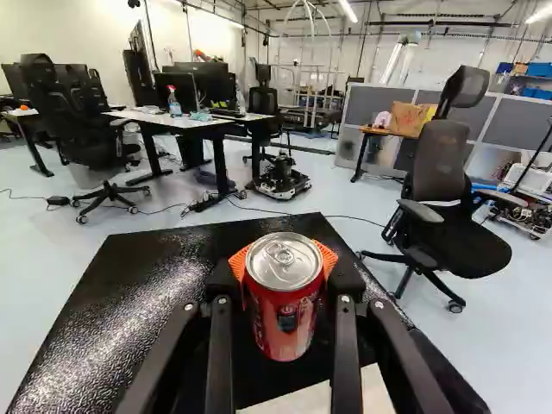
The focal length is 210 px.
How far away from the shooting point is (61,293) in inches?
44.43

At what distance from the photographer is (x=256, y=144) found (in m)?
2.369

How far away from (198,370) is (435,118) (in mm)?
1492

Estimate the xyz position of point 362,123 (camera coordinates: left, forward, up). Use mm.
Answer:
(-1148, 2974, 1348)

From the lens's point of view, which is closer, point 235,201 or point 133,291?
point 133,291

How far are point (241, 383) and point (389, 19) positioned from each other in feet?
27.919

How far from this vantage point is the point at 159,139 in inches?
169.19

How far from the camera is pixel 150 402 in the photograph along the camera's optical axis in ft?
0.257

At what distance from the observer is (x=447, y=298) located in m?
1.297

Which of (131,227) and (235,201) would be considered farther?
(235,201)

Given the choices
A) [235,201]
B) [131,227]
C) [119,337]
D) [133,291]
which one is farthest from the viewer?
[235,201]

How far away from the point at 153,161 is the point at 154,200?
2.346 feet

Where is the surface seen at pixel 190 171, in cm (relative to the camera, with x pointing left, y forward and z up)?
(132.6, 291.2, 64.4)

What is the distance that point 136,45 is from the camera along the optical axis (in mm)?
3113

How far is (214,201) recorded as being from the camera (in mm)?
2102

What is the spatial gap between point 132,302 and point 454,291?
69.55 inches

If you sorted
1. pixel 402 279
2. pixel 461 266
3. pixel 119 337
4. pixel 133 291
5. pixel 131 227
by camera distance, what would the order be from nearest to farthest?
pixel 119 337, pixel 133 291, pixel 461 266, pixel 402 279, pixel 131 227

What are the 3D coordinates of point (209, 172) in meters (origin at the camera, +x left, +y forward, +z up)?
(1.032, 2.846, 0.605)

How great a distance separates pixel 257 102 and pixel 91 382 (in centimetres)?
270.0

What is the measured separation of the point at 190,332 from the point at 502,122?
11.911 ft

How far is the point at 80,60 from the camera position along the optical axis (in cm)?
413.0

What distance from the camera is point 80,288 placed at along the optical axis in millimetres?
291

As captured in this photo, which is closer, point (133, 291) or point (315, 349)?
point (315, 349)
